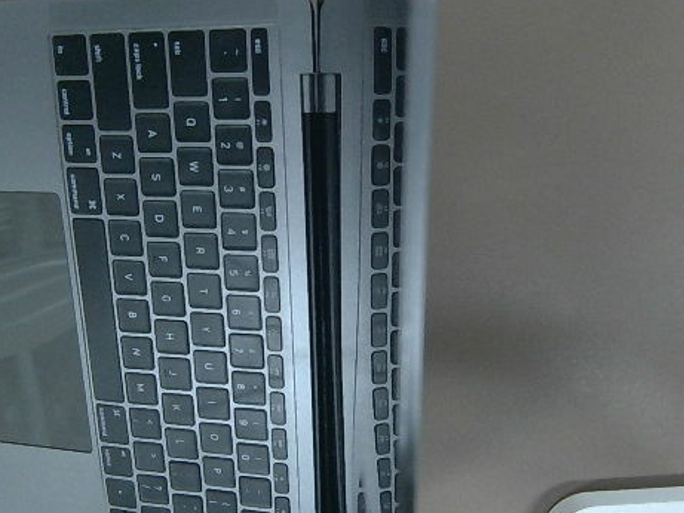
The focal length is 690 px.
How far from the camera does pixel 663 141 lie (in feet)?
1.120

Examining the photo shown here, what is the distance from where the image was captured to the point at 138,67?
1.029 ft

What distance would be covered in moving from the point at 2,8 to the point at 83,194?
0.091 m

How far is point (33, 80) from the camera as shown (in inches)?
12.68

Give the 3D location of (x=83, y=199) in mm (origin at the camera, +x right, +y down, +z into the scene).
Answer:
(-124, -27, 330)

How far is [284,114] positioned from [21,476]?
9.83 inches

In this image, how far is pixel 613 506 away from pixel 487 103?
229mm

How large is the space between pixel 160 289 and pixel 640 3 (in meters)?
0.265

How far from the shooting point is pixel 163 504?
369 mm

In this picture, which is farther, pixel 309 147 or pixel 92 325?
pixel 92 325

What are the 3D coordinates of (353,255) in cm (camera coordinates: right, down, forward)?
(0.6, 0.0, 32.3)

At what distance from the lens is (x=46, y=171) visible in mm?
330

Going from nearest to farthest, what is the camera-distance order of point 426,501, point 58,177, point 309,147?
point 309,147, point 58,177, point 426,501

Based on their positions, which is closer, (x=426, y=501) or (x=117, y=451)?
(x=117, y=451)

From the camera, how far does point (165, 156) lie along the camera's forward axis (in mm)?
320

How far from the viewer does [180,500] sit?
0.367 metres

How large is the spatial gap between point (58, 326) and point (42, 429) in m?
0.062

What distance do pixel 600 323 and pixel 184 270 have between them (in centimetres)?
21.7

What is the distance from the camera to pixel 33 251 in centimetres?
34.1

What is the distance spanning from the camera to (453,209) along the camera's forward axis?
13.70 inches

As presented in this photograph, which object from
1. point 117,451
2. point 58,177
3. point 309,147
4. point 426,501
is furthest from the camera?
point 426,501

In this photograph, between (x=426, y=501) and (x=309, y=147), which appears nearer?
(x=309, y=147)

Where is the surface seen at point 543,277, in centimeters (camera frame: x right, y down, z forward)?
(10.4, 1.1, 35.7)
